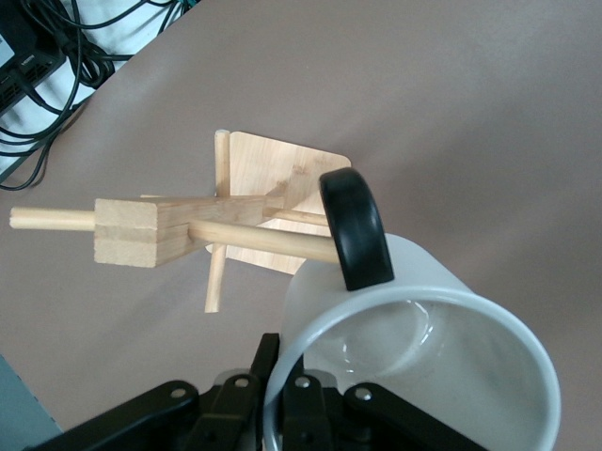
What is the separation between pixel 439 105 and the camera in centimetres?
44.4

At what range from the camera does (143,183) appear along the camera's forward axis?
0.488 meters

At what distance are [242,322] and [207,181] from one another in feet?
0.641

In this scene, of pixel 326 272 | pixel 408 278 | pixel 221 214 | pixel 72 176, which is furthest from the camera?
pixel 72 176

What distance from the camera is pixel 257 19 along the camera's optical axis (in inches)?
17.85

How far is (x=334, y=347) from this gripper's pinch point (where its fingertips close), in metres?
0.048

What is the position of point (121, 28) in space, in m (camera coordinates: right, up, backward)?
(-0.243, 0.268, -0.481)

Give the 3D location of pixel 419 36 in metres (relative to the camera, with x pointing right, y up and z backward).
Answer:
(0.140, 0.234, -0.438)

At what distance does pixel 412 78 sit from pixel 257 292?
13.24 inches

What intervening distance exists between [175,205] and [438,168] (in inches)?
14.94

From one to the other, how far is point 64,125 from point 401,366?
0.522m

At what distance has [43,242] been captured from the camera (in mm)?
510

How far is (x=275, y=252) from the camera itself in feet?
0.520

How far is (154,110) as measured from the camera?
1.564 ft

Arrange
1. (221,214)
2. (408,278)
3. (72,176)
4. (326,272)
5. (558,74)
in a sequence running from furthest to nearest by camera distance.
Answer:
1. (72,176)
2. (558,74)
3. (221,214)
4. (326,272)
5. (408,278)

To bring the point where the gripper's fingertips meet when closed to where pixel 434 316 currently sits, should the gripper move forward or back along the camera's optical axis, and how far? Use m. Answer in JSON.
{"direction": "forward", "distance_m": 0.031}

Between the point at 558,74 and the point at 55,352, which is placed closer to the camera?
the point at 558,74

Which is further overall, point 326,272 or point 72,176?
point 72,176

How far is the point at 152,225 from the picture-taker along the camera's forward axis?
13.5cm

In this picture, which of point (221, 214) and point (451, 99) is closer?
point (221, 214)

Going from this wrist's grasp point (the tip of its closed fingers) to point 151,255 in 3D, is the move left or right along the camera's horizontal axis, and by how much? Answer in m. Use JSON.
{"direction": "left", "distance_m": 0.047}

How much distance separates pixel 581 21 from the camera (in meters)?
0.420

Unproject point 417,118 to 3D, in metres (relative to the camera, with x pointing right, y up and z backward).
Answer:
(0.140, 0.137, -0.448)

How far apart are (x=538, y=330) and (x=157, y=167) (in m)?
0.537

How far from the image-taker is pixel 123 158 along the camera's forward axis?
487 mm

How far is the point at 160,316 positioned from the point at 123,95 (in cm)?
30.2

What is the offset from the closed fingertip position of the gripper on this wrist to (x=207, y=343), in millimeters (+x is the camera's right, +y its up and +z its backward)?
(-123, -96, -339)
